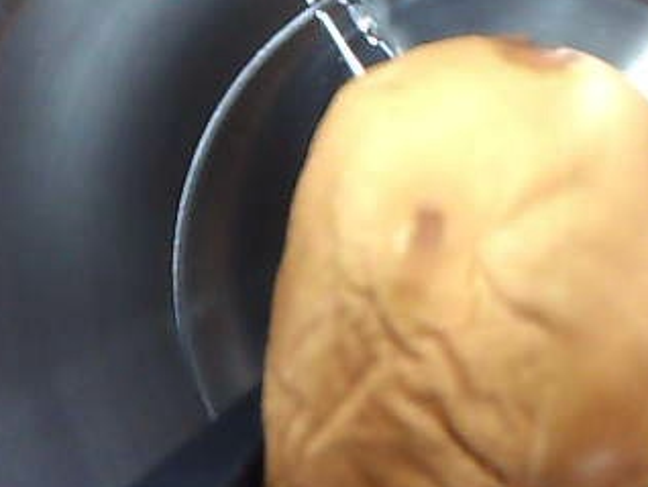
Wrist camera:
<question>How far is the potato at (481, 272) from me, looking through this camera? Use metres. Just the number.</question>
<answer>0.081</answer>
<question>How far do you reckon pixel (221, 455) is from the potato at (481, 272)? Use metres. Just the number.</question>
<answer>0.035</answer>
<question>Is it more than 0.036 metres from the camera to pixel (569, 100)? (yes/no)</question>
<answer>Yes</answer>
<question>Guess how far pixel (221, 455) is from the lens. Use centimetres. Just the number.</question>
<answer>9.9</answer>
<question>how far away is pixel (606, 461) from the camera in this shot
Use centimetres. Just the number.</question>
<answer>7.9</answer>
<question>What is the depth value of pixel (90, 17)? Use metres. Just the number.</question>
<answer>0.145</answer>
